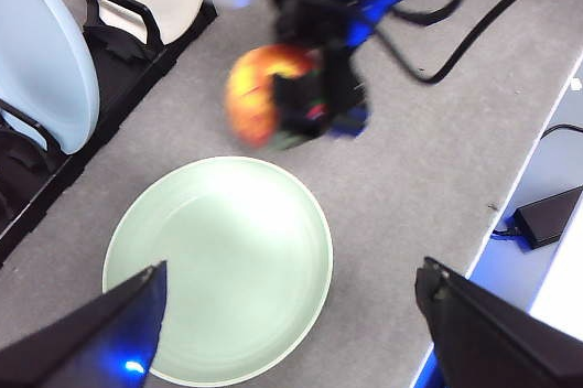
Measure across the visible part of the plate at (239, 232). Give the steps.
Physical span ≈ 19.6 cm
Edge pixels: (168, 175), (278, 361)
Span in pixels = √((278 − 168)² + (361 − 175)²) = 216 px
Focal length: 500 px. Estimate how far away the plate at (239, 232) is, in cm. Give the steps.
Depth = focal length × physical span / span in pixels = 500 × 19.6 / 216 = 45.4 cm
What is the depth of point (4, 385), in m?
0.071
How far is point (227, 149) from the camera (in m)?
0.508
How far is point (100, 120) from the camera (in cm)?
51.6
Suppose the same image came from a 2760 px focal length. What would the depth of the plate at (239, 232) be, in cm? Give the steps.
Depth = focal length × physical span / span in pixels = 2760 × 19.6 / 216 = 250.4 cm
